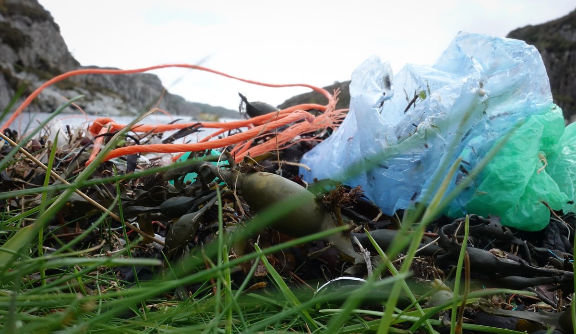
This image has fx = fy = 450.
The camera sees the orange rope located at (204, 145) at a depth of 33.6 cm.
